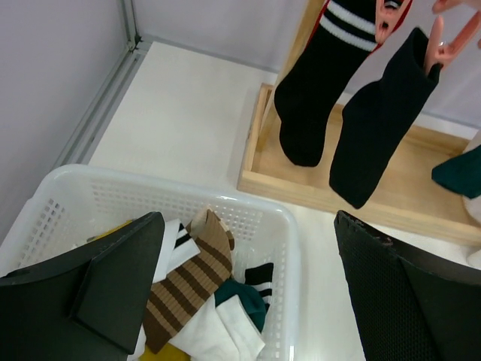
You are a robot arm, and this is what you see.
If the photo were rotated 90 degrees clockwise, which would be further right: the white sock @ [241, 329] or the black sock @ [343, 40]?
the black sock
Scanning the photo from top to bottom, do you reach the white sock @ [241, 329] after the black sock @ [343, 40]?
yes
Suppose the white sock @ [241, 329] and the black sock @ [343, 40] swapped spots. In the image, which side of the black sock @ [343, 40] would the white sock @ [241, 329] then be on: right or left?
right
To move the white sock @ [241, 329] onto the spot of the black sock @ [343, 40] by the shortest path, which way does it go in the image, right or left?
right
